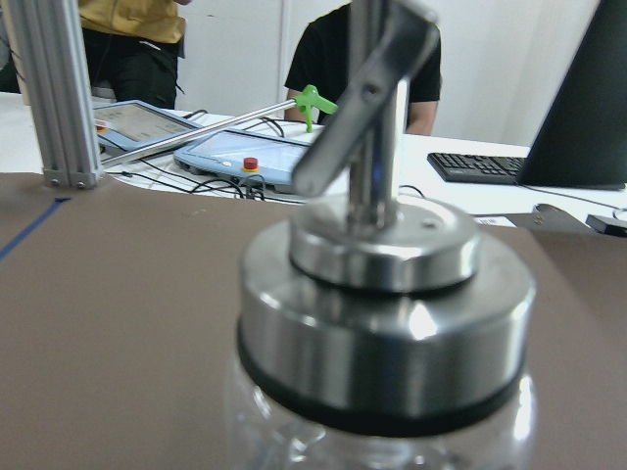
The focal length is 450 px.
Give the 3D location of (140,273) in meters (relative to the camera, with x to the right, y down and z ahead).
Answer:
(-0.174, 0.040, 0.453)

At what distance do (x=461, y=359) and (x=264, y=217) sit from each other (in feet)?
1.36

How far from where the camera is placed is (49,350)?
0.36 meters

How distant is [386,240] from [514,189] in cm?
91.4

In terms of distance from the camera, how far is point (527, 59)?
2265 millimetres

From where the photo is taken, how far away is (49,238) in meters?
0.49

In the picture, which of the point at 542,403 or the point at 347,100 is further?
the point at 542,403

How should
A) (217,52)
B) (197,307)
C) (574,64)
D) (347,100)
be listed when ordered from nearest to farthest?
1. (347,100)
2. (197,307)
3. (574,64)
4. (217,52)

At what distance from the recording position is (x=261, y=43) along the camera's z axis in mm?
2270

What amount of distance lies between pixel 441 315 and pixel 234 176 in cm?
70.9

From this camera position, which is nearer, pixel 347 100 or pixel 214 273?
pixel 347 100

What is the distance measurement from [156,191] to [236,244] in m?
0.16

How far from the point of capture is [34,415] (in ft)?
1.01

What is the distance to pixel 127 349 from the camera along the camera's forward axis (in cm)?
36.8

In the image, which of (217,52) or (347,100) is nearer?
(347,100)

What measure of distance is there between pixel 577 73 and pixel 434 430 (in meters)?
0.55

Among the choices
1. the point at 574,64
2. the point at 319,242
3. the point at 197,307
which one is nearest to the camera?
the point at 319,242

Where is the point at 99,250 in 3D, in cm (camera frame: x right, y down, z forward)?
(-22.8, 1.8, 47.9)

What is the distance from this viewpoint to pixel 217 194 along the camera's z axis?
80.1 centimetres

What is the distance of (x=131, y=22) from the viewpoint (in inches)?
57.07

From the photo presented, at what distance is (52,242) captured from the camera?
48.2cm

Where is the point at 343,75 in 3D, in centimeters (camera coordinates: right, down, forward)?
(8.8, -48.4, 138.9)

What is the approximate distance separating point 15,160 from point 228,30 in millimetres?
1632
